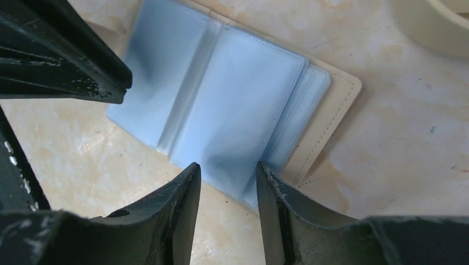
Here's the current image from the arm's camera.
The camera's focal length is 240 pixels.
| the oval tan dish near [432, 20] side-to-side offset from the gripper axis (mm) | 78 to the right |
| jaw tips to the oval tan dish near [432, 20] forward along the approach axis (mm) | 9 |
